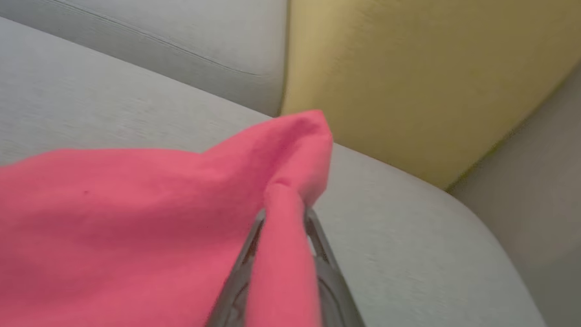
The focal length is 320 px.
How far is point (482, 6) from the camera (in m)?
0.342
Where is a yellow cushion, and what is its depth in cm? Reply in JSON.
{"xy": [446, 20], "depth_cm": 35.4}
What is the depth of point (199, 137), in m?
0.259
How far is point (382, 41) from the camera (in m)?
0.379
